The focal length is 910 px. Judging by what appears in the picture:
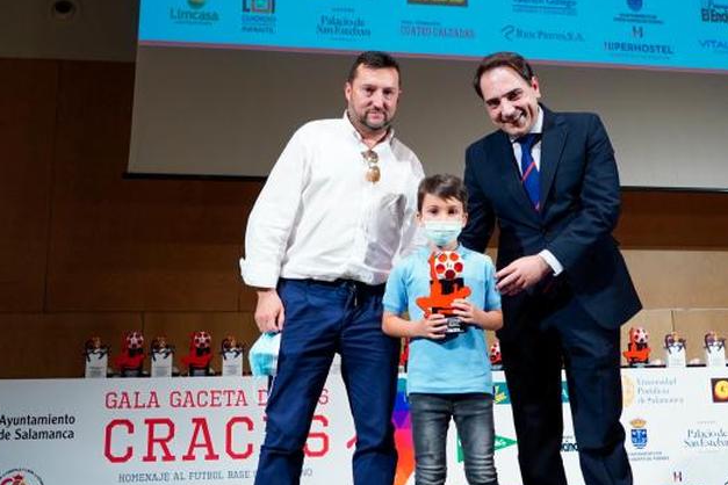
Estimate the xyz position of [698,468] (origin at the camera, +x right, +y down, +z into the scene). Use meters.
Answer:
(1.38, 0.93, 3.76)

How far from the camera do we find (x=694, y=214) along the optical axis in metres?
5.06

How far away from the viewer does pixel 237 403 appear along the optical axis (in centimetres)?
366

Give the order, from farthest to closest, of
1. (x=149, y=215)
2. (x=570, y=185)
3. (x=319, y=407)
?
(x=149, y=215) → (x=319, y=407) → (x=570, y=185)

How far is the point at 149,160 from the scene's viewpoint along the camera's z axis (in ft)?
13.7

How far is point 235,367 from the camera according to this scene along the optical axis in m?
3.90

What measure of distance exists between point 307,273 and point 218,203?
8.51 ft

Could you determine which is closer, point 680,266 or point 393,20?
point 393,20

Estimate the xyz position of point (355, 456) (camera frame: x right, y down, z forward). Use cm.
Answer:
(-2, 53, 230)

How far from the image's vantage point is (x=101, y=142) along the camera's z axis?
15.9ft

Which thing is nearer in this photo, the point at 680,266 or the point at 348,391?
the point at 348,391

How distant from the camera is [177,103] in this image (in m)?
4.19

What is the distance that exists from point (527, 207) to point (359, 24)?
2.20 metres

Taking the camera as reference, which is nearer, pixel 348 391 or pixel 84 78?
pixel 348 391

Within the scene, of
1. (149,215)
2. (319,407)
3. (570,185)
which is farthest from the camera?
(149,215)

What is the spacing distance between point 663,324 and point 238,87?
8.56 ft

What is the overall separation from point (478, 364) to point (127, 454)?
77.2 inches

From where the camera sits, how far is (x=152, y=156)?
4168mm

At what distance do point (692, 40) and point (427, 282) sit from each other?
2914mm

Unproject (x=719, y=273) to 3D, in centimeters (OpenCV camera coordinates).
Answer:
(199, 17, 503)

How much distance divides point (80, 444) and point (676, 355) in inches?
104

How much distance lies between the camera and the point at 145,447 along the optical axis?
360 cm

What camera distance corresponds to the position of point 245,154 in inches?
166
